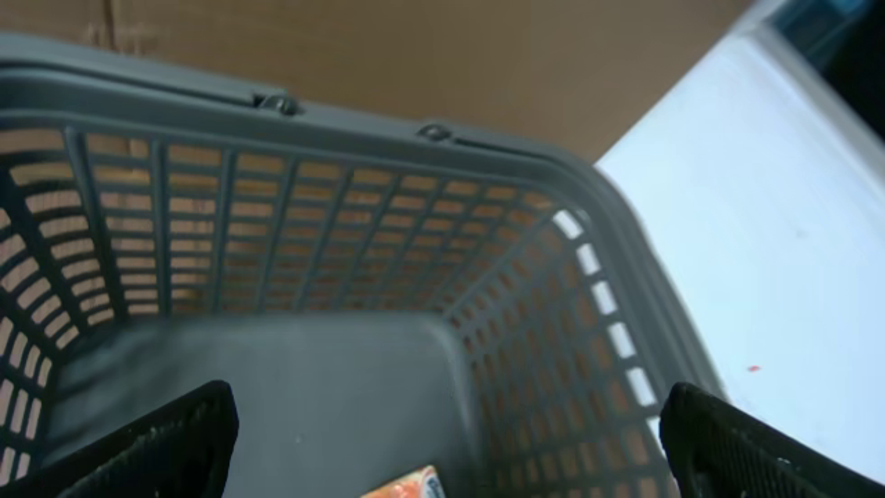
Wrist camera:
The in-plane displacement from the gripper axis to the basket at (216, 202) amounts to 6 inches left and 1 inch down.
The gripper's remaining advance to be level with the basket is 8 inches.
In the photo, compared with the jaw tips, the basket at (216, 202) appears higher.
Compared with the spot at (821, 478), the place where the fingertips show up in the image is higher.
